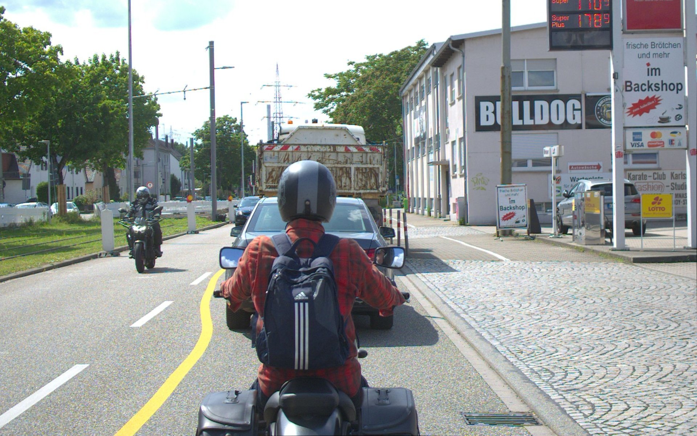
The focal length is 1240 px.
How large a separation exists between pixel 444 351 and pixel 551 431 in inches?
157

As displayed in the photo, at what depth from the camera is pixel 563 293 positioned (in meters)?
17.5

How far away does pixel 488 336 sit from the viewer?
1289 centimetres

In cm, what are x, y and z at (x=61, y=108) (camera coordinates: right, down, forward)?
(-1630, -597, 7128)

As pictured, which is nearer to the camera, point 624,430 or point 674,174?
point 624,430

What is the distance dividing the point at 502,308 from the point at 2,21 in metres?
48.1

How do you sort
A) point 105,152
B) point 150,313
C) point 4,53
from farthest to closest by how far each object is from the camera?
1. point 105,152
2. point 4,53
3. point 150,313

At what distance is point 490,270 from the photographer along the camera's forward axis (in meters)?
22.9

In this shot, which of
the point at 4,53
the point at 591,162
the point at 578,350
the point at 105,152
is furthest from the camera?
the point at 105,152

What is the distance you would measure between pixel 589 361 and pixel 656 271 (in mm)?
10854

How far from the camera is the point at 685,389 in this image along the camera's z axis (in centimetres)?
923

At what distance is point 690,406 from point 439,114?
59.9 m

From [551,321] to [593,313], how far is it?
0.90 m

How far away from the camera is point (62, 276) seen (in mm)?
23182

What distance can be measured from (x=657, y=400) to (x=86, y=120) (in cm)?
6680

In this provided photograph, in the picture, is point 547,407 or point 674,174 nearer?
point 547,407

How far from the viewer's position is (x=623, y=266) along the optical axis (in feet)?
73.0

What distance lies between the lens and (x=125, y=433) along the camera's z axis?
7.97m

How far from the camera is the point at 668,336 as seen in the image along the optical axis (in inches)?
483

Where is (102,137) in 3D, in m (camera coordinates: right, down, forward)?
(-14.67, -4.57, 74.76)

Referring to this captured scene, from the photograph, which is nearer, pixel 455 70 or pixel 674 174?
pixel 674 174

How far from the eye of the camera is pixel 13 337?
13473mm

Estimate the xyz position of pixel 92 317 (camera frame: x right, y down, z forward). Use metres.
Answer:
(-3.14, 1.27, 15.39)
